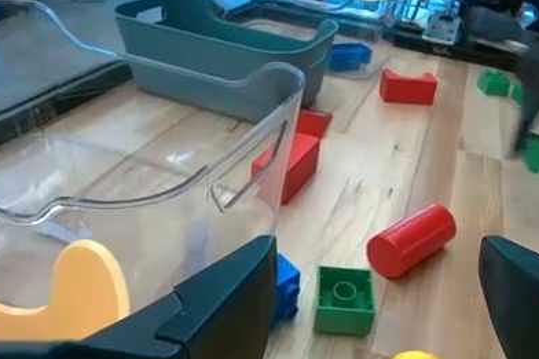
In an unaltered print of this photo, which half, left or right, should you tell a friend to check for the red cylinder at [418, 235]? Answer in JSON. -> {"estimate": "right"}
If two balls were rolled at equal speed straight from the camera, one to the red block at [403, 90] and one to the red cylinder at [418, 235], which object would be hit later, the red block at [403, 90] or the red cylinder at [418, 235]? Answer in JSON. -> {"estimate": "the red block"}
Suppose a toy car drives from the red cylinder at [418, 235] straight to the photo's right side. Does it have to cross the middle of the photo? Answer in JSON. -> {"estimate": "no"}
